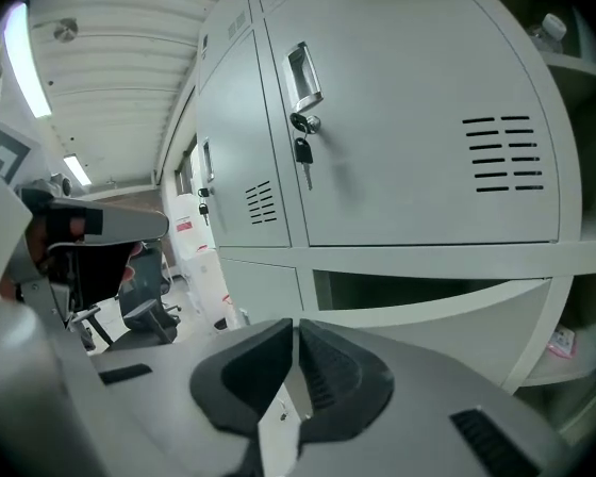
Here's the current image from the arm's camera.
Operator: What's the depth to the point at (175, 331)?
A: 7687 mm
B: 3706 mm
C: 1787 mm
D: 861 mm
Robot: D
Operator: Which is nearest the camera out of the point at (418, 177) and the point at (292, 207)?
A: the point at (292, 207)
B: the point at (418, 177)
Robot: B
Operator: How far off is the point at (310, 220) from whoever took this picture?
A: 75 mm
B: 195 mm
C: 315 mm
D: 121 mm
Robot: B
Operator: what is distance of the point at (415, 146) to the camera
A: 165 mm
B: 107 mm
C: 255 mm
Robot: B
